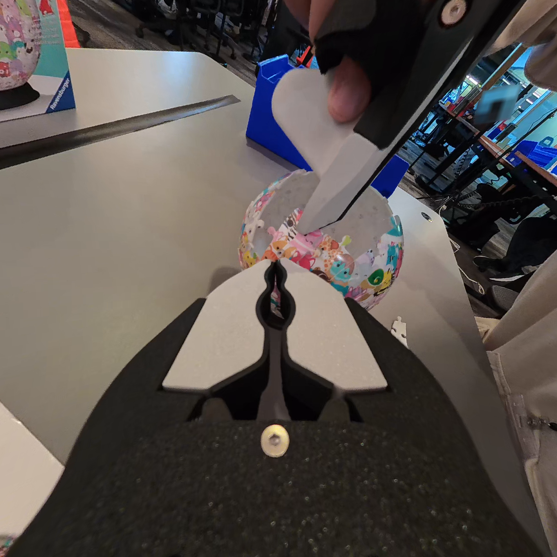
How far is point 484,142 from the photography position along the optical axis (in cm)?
272.5

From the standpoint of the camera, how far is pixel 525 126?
3.553m

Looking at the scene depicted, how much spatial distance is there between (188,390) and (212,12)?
10.929ft

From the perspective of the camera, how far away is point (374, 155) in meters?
0.093

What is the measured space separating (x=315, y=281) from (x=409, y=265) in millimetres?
362

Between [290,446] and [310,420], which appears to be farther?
[310,420]

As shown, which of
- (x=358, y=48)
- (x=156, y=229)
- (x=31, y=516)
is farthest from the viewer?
(x=156, y=229)

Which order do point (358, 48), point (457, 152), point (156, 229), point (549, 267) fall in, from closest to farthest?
point (358, 48)
point (156, 229)
point (549, 267)
point (457, 152)

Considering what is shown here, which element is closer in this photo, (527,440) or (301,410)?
(301,410)

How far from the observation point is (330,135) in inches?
4.07

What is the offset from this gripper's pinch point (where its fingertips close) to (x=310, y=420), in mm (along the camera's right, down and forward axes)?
(26, 120, 39)

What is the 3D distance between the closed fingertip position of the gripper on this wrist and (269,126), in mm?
354

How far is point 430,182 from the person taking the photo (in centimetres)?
328.2

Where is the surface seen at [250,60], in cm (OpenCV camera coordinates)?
(-38.7, -298.6, 320.1)

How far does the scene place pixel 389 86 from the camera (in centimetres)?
8.3

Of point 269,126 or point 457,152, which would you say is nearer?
point 269,126

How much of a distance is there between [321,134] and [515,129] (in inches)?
220.16

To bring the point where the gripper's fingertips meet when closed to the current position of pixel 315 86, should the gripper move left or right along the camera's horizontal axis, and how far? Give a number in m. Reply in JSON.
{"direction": "right", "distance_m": 0.017}

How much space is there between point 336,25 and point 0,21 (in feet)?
0.944

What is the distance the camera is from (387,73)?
0.083 metres

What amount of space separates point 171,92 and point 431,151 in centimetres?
537.9

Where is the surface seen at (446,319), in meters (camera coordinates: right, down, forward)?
(0.253, 0.062, 0.353)

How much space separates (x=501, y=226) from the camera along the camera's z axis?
358.2cm

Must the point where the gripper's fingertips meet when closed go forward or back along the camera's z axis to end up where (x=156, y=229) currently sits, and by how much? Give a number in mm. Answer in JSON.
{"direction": "forward", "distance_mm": 83}

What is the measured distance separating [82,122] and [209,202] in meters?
0.166

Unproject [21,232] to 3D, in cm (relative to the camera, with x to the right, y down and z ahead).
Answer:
(-19.1, -3.4, 17.3)

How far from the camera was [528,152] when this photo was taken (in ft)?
7.314
